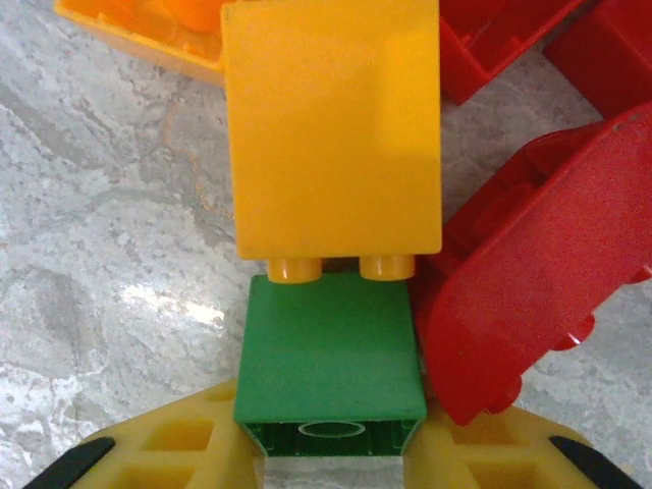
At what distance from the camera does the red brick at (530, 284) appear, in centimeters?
About 6.0 cm

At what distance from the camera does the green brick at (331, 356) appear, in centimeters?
About 7.0 cm

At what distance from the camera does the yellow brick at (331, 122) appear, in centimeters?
About 5.9 cm

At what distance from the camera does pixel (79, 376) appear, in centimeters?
About 10.1 cm

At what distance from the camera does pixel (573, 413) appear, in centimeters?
About 9.3 cm

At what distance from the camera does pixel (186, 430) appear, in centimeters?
About 7.1 cm

